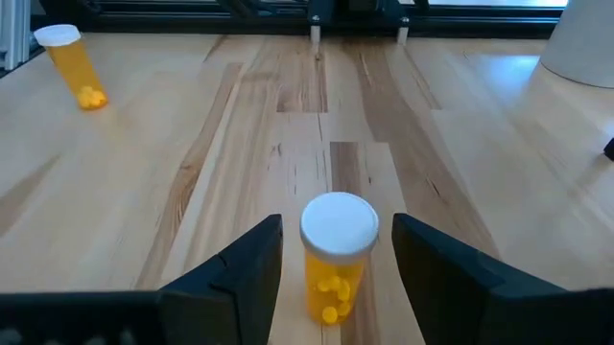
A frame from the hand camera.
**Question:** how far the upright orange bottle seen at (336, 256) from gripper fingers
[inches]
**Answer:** 0.6 inches

